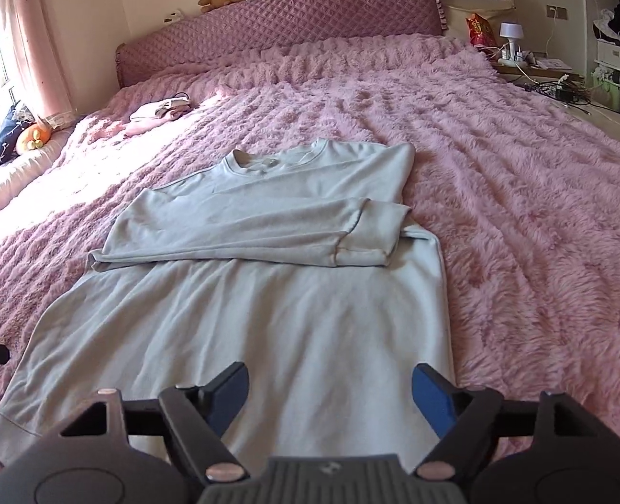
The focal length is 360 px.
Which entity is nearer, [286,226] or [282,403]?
[282,403]

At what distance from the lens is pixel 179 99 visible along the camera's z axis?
1.434 m

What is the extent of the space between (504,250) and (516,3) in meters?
2.380

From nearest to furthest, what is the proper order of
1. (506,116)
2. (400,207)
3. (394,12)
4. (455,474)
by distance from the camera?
(455,474), (400,207), (506,116), (394,12)

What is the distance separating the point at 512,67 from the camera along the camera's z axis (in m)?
1.170

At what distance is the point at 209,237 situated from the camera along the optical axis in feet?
1.436

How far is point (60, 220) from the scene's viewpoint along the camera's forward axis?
2.160ft

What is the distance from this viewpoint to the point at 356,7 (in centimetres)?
166.2

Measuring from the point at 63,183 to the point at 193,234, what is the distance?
87.2 cm

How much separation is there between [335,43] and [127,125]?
1.115 m

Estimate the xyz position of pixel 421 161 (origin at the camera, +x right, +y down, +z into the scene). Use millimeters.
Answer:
(169, -142, 524)

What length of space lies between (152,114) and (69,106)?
587 mm

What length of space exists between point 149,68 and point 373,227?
2.212 meters

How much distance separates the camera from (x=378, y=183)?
18.51 inches

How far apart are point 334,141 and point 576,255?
444 mm

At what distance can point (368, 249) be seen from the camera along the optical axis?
1.169 feet

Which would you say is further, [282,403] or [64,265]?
[64,265]

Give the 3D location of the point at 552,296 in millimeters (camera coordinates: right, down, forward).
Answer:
(206, 33, 255)

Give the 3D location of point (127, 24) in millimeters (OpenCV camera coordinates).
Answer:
(-1319, -1658, 1955)

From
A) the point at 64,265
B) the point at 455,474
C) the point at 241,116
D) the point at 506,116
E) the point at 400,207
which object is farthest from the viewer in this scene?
the point at 241,116

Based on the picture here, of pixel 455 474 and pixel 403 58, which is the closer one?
pixel 455 474

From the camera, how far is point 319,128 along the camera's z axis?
29.98 inches

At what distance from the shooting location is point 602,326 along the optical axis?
0.213 meters
